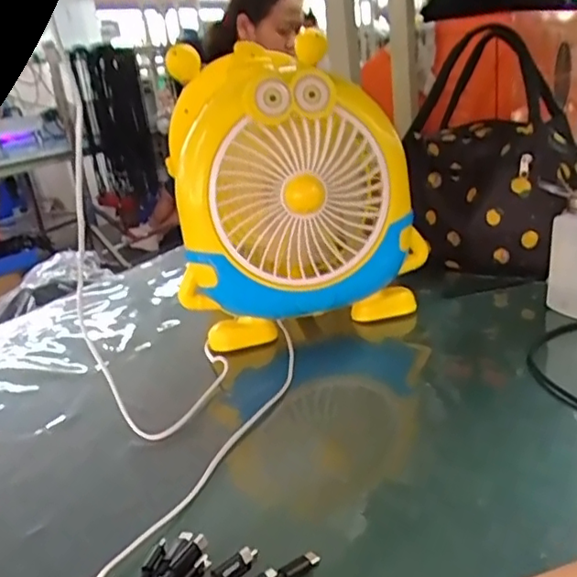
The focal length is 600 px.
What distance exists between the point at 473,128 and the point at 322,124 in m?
0.278

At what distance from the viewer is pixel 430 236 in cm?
77.0

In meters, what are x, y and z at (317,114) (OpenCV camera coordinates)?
(0.029, -0.173, 0.596)

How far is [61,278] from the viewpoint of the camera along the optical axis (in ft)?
4.297

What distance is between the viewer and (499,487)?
0.403m

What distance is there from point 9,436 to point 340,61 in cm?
58.8

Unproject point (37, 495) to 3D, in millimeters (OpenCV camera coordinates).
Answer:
(-189, 155, 452)

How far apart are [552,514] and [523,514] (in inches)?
0.70

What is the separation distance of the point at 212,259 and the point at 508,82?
54.1 cm

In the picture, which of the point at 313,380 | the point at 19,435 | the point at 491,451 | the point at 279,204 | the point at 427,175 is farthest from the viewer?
the point at 427,175

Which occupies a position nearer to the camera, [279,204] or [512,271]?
[279,204]

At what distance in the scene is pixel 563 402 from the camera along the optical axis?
48.0cm

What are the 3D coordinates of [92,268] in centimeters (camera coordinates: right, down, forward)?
(-45.5, -4.6, 139.9)

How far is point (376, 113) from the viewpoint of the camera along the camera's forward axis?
0.629 m

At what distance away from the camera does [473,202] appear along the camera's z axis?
0.745 metres

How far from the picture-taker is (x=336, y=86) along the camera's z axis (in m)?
0.599

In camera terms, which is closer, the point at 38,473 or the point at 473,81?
the point at 38,473

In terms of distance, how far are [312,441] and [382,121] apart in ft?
1.177

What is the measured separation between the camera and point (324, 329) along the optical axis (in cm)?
69.8

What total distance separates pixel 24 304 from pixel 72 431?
80.6 cm

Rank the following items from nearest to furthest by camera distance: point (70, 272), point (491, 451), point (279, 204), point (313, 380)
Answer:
point (491, 451), point (279, 204), point (313, 380), point (70, 272)

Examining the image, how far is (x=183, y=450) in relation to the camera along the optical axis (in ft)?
1.574

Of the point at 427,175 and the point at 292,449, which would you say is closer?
the point at 292,449
